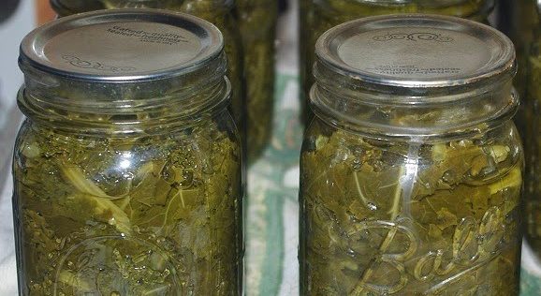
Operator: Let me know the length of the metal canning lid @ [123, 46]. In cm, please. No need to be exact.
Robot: 8
